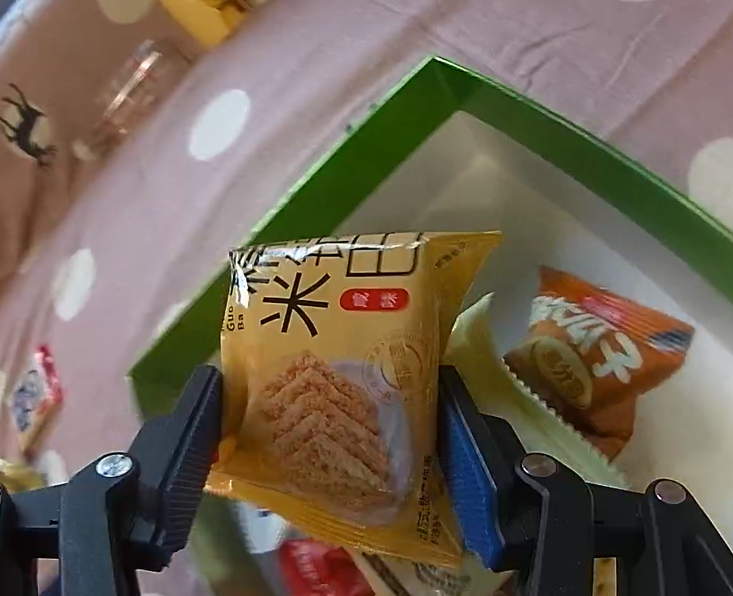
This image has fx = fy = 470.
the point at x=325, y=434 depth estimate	102 millimeters.
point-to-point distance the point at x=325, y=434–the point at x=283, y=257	44 millimeters.
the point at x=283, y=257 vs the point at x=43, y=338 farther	The point at x=43, y=338.
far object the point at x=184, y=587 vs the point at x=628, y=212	The point at x=184, y=587.
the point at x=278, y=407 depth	105 millimeters.
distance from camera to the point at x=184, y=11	389 millimeters.
